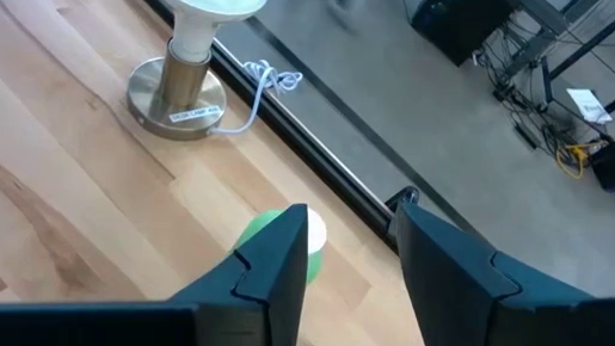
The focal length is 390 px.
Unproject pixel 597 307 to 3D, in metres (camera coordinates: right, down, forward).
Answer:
(0.031, 0.015, 0.041)

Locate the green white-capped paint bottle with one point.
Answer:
[317,233]

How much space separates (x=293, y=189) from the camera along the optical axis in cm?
42.0

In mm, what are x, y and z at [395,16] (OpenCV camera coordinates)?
(592, -1051, 2536)

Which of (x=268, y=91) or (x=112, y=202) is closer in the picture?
(x=112, y=202)

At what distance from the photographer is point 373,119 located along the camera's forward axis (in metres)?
1.898

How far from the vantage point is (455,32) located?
2418 mm

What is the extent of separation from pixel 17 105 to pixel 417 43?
245.8 cm

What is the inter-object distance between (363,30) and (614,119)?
212.0 cm

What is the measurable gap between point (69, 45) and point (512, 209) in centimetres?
206.1

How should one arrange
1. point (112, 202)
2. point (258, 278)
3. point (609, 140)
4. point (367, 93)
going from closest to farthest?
1. point (258, 278)
2. point (112, 202)
3. point (367, 93)
4. point (609, 140)

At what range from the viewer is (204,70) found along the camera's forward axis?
1.208 ft

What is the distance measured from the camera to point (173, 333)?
0.035 m

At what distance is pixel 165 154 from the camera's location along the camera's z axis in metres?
0.380

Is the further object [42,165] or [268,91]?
[268,91]

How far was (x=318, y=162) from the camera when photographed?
1.442 ft

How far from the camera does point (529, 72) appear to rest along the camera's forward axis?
2726 mm

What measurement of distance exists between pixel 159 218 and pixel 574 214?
2491 millimetres
